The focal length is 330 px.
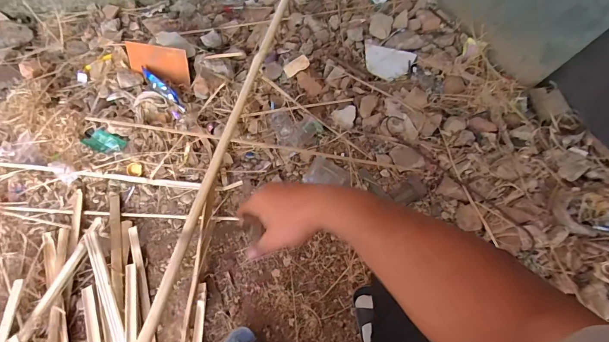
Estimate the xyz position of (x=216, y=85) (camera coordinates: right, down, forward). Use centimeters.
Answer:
(-25.6, -25.0, 95.2)

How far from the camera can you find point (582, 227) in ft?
2.432

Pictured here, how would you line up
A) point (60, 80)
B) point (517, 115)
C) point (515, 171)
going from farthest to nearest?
point (60, 80) → point (517, 115) → point (515, 171)

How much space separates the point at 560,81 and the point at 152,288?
4.564 feet

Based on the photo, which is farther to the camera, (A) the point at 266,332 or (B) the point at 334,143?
(B) the point at 334,143

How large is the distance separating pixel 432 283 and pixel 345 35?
97.8 centimetres

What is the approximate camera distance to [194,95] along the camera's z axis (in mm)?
993

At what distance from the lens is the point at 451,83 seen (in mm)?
1016

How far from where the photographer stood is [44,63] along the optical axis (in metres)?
1.027

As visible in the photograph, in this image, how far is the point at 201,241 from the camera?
0.776 meters

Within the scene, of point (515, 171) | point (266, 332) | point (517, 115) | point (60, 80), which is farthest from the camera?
point (60, 80)

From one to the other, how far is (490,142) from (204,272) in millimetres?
807

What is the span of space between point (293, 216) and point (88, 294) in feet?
2.181

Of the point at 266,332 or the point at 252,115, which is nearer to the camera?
the point at 266,332

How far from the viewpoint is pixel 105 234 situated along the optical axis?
842 mm

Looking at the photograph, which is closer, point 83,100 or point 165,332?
point 165,332

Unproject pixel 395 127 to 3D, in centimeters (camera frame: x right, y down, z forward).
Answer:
(26.2, -12.6, 93.6)

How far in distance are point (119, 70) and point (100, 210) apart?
17.35 inches

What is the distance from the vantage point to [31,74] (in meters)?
1.016

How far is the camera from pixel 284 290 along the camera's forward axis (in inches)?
30.33

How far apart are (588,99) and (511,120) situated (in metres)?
0.310

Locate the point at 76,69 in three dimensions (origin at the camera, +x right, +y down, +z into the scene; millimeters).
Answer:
(-756, -336, 1081)

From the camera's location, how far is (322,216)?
1.166 ft
